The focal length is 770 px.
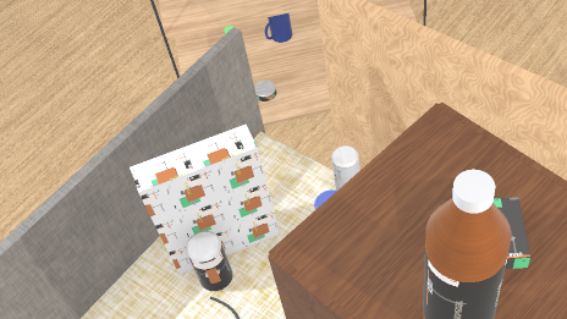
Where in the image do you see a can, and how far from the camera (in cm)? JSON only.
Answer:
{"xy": [209, 260], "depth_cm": 141.6}

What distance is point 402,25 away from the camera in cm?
160.0

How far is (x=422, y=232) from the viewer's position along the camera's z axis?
77.0cm

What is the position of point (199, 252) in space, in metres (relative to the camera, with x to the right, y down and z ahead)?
(-0.152, 0.170, 1.422)

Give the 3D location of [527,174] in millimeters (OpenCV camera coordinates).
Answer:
(256, 15, 797)

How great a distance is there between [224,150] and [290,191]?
0.31 meters

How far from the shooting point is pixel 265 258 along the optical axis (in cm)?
153.8

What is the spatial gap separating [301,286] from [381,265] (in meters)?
0.08

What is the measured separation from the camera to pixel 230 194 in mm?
1416

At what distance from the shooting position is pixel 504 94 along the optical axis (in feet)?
5.05

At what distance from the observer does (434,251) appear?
0.59m

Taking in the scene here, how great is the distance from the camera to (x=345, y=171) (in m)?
1.50

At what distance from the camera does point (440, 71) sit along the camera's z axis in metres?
1.62
